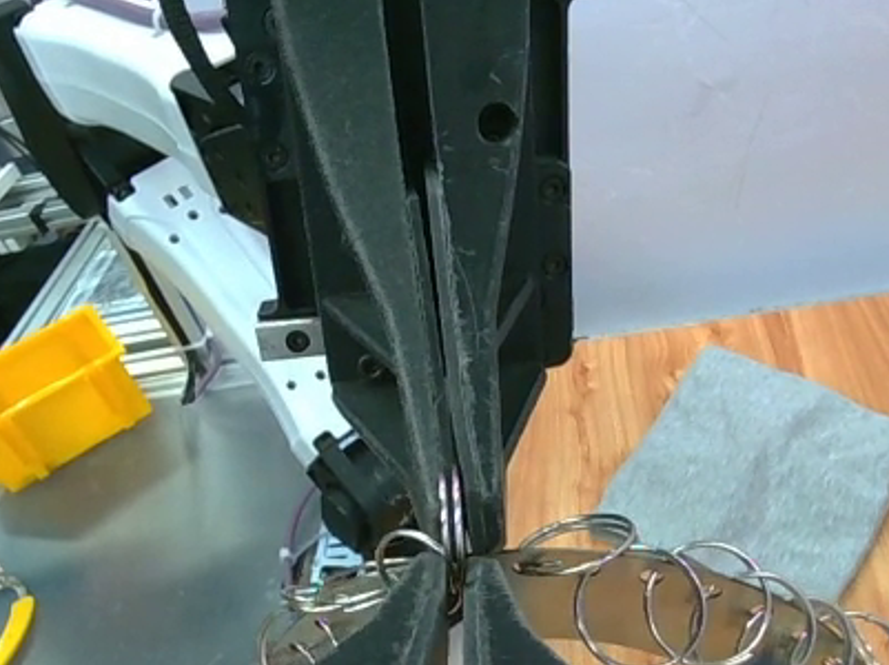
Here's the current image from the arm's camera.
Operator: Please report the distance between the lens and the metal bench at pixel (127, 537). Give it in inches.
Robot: Estimated at 28.7 inches.
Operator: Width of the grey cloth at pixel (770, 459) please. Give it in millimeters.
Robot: I'd say 175 millimeters.
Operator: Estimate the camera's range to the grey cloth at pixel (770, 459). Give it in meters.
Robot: The depth is 0.600 meters.
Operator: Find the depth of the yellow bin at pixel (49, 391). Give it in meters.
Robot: It's about 0.763 meters away.
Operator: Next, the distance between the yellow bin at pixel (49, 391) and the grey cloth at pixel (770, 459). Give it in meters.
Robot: About 0.613 meters.
